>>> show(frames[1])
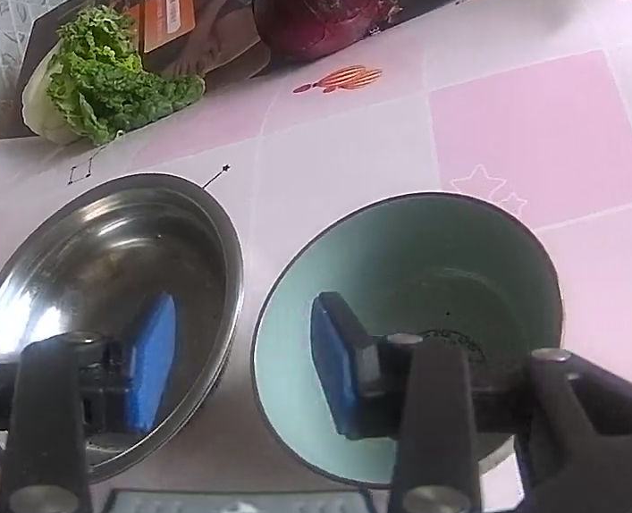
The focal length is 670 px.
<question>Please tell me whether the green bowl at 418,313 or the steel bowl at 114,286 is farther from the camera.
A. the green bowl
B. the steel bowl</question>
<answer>B. the steel bowl</answer>
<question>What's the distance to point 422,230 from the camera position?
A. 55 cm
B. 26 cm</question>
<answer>B. 26 cm</answer>
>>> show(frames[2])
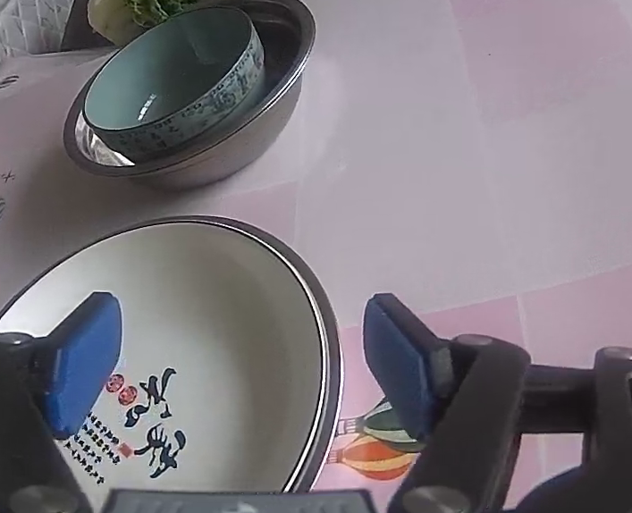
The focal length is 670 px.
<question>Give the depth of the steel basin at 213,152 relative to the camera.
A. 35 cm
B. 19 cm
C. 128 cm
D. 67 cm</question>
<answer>A. 35 cm</answer>
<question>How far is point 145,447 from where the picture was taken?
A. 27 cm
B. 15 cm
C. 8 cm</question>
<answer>A. 27 cm</answer>
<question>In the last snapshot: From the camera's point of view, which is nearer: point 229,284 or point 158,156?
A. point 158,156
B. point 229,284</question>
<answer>B. point 229,284</answer>
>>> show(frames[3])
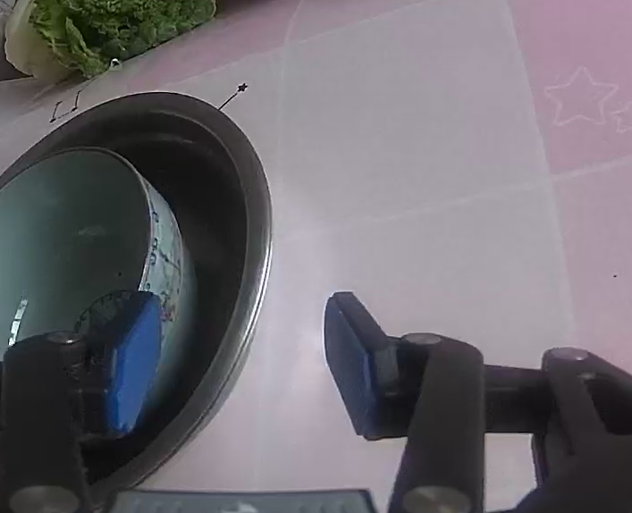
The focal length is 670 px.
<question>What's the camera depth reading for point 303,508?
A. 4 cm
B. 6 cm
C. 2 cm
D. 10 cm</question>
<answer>B. 6 cm</answer>
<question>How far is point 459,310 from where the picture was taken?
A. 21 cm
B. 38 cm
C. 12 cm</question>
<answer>A. 21 cm</answer>
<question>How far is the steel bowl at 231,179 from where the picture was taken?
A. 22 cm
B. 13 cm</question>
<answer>A. 22 cm</answer>
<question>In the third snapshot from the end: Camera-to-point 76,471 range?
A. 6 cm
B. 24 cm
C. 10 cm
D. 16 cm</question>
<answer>A. 6 cm</answer>
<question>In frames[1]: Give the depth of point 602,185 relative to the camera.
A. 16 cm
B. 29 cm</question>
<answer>B. 29 cm</answer>
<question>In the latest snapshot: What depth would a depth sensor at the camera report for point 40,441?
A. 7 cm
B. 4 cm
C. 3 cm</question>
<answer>A. 7 cm</answer>
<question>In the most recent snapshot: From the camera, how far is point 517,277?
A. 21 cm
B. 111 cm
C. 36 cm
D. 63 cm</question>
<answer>A. 21 cm</answer>
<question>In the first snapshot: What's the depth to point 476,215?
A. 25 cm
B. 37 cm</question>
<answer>A. 25 cm</answer>
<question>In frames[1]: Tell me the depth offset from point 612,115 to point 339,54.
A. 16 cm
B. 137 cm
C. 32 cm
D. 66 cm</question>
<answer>A. 16 cm</answer>
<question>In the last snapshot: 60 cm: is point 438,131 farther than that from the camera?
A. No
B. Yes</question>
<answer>A. No</answer>
